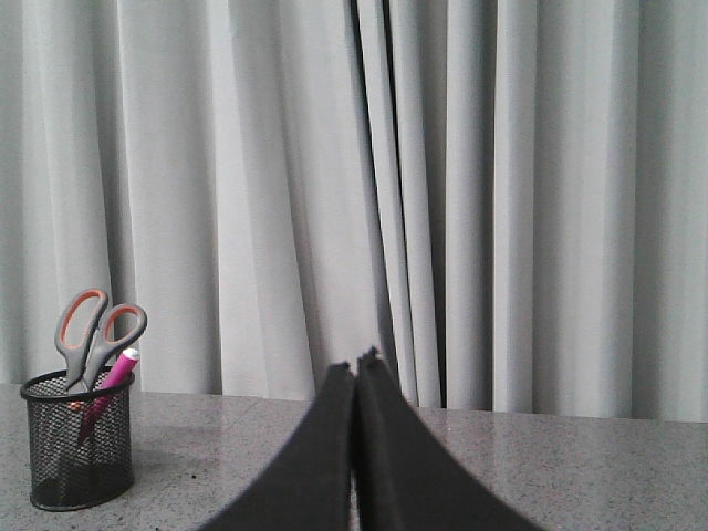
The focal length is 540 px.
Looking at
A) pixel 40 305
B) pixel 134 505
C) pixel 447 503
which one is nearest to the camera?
pixel 447 503

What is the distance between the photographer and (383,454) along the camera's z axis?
0.254 feet

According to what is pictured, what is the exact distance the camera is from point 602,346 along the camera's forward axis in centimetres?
65.5

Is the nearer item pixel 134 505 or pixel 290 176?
pixel 134 505

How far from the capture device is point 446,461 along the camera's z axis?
0.07m

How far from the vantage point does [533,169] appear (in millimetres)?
681

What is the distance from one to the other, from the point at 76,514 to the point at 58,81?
1.809 feet

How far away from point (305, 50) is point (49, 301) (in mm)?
521

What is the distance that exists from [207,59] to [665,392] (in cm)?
71.6

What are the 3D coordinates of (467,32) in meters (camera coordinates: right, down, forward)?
(0.131, -0.265, 0.654)

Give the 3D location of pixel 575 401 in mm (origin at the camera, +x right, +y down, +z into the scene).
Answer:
(272, 183, 681)

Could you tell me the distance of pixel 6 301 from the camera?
0.80 m

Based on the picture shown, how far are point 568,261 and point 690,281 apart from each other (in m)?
0.14

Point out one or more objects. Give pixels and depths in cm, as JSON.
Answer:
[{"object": "bin", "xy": [79, 440], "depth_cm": 45.7}]

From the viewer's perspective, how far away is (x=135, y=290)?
30.76 inches

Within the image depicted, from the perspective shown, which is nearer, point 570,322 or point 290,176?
point 570,322

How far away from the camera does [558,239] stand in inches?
26.86

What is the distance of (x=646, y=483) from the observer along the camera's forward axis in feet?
1.59
